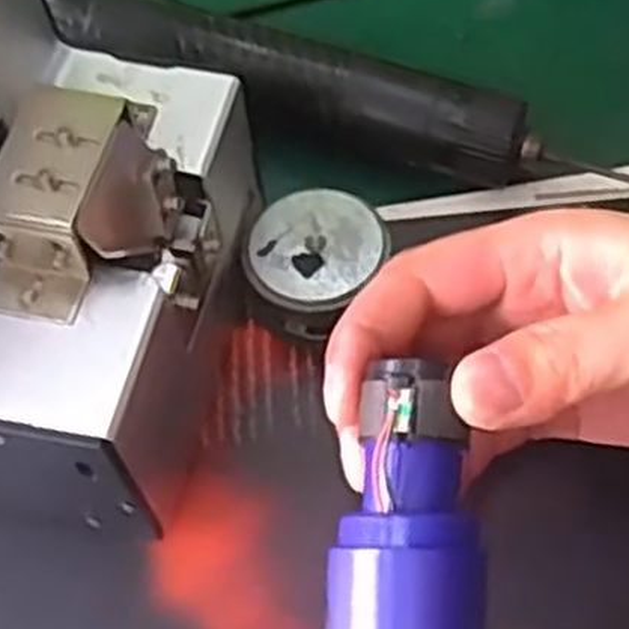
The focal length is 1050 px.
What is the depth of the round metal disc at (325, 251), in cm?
36.2
